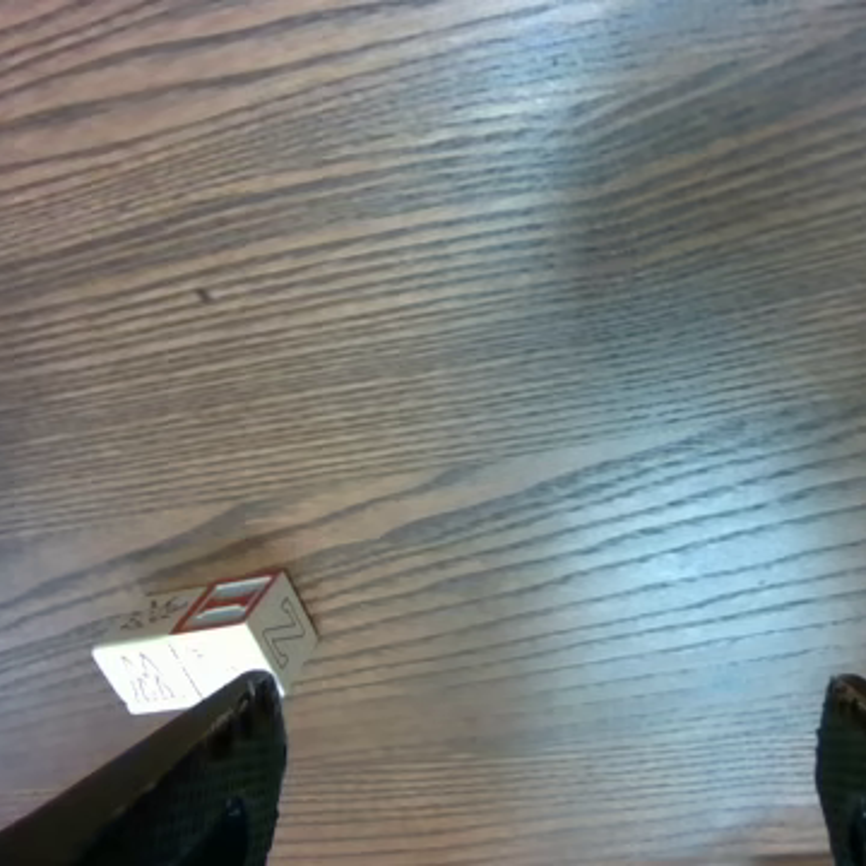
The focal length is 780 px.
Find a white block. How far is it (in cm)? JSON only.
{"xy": [224, 629], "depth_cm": 24.1}
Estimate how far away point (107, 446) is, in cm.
25.4
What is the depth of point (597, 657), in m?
0.263
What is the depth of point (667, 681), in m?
0.263
